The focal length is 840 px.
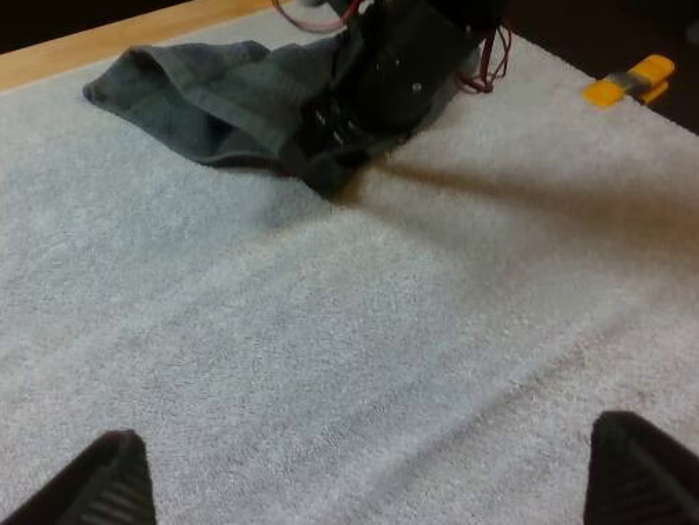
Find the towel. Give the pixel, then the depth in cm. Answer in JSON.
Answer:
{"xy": [209, 100], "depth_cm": 61.5}

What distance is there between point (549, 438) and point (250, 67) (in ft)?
1.187

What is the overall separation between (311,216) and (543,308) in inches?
6.44

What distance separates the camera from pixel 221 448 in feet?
1.408

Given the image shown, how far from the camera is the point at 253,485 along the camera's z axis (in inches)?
16.33

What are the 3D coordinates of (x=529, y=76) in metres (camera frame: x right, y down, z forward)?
(0.156, -0.161, 0.736)

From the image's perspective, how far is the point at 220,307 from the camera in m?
0.499

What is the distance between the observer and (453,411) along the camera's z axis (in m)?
0.459

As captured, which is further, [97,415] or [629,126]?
[629,126]

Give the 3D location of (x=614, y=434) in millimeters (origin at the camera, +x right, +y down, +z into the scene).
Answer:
(30, 19, 95)

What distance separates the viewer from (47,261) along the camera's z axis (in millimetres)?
514

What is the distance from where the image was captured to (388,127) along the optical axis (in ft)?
1.709

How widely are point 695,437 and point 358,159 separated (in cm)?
28.2

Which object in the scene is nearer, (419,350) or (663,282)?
(419,350)

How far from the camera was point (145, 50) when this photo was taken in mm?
641

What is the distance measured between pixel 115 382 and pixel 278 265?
0.128 meters

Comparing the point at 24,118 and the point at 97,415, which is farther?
the point at 24,118

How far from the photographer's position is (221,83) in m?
0.632
